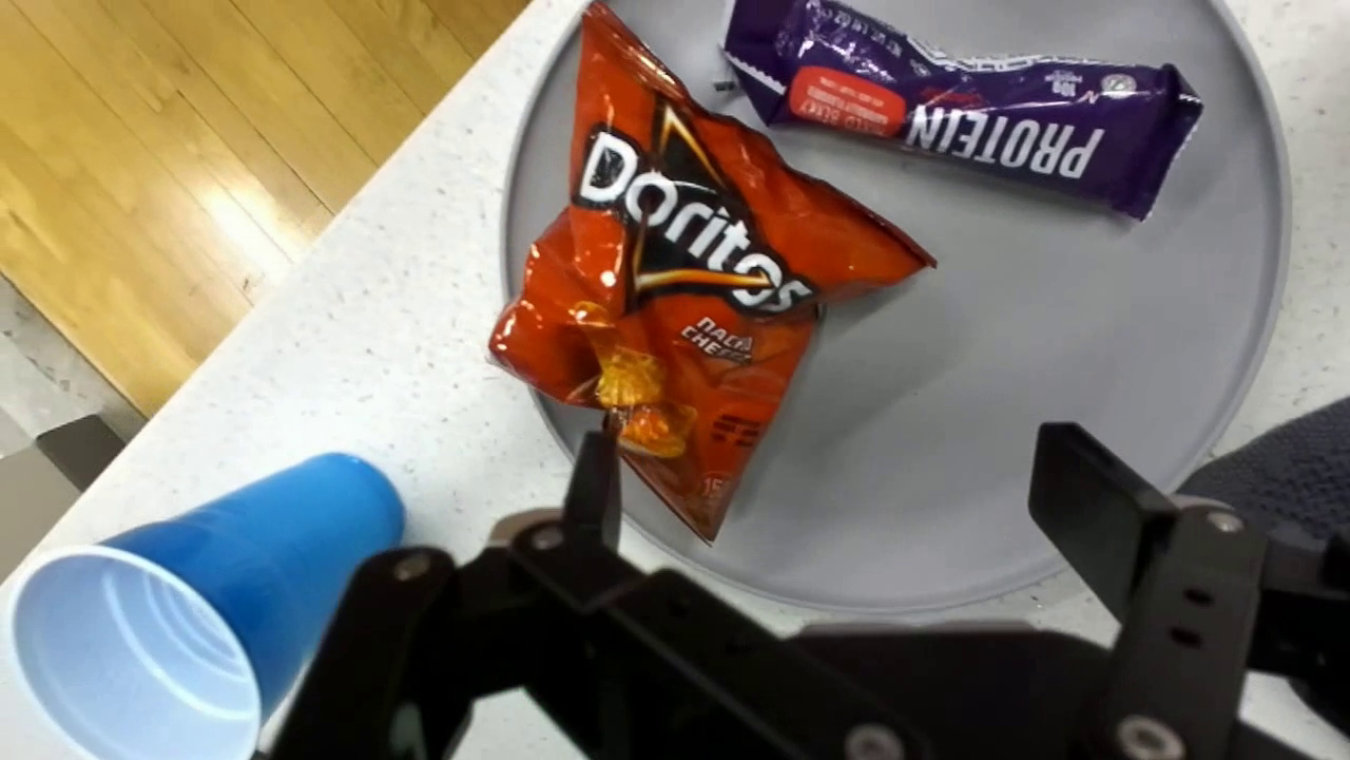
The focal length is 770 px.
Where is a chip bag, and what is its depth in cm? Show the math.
Pixel: (696, 254)
Edges: (552, 396), (760, 135)
Apparent span = sqrt((760 - 552)^2 + (396 - 135)^2) = 334 px
Physical span ≈ 10.7 cm
Depth = focal length * physical span / apparent span = 770 * 10.7 / 334 = 24.7 cm
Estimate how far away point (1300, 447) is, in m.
0.272
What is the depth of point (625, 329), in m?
0.232
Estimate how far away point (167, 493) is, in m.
0.374
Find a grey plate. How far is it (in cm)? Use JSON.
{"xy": [1090, 318], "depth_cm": 27.1}
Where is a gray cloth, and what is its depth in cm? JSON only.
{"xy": [1281, 478], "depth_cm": 27.7}
